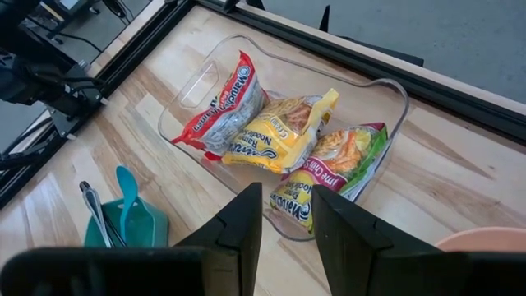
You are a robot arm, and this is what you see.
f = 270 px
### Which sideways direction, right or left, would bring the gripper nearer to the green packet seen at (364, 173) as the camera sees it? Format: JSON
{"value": "right"}

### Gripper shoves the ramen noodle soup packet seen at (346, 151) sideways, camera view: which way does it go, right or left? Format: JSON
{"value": "right"}

